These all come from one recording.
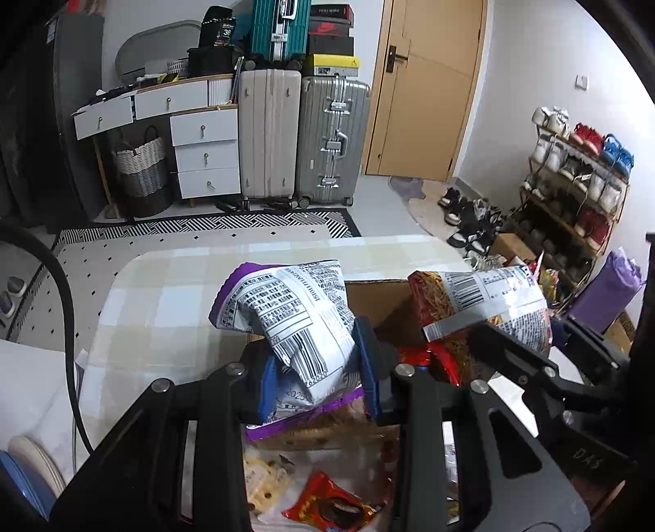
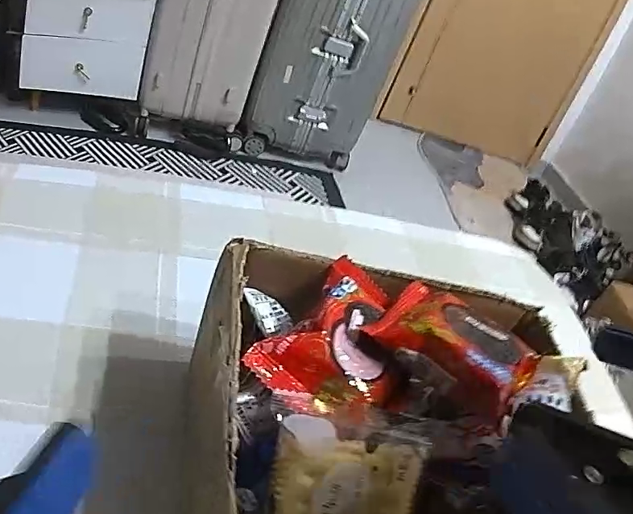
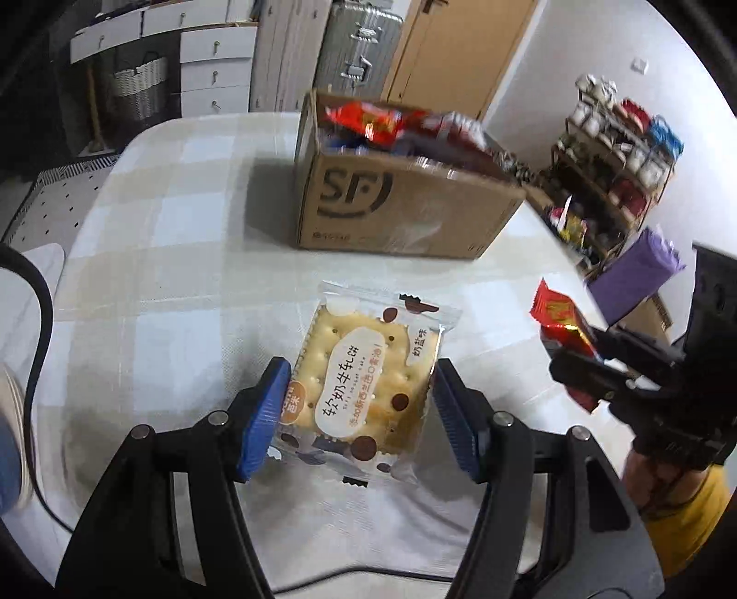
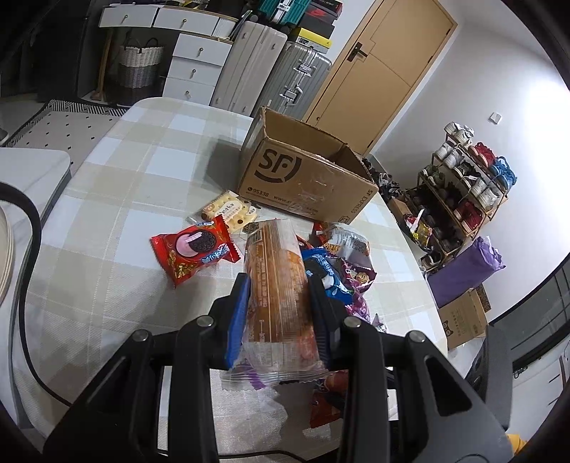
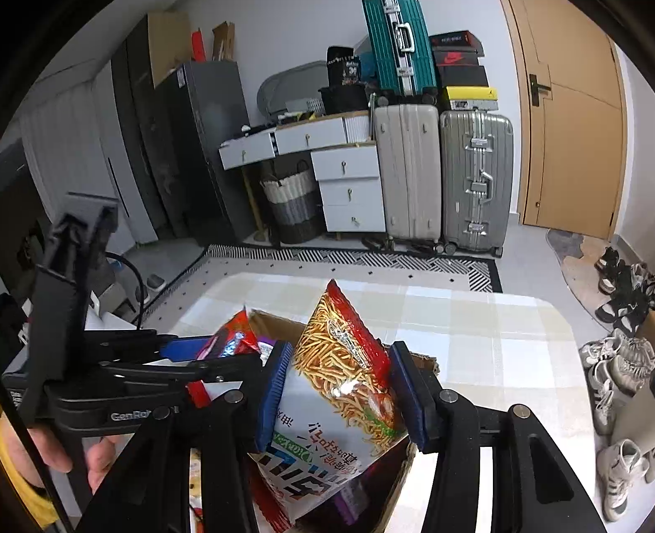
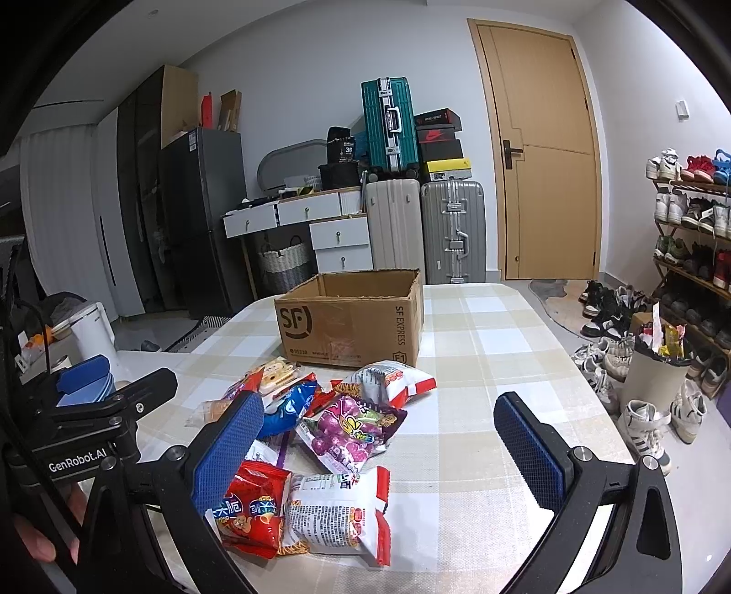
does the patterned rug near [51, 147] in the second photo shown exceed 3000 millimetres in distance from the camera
No.

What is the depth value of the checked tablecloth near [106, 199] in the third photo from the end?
About 228 millimetres.

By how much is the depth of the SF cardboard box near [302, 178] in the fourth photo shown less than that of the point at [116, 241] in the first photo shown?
775 millimetres.

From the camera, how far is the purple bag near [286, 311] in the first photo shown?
About 101 millimetres.

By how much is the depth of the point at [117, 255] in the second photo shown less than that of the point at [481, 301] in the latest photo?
209 millimetres.

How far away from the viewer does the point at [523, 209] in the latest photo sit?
About 1773 millimetres.

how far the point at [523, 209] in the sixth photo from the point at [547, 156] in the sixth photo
About 495 millimetres.

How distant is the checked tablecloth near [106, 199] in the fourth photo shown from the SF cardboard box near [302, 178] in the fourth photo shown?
About 284 millimetres.

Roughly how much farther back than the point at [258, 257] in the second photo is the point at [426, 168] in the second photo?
About 1559 millimetres.

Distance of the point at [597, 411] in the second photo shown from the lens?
About 405 millimetres.

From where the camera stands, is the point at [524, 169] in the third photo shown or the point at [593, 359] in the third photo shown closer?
The point at [593, 359] in the third photo shown.

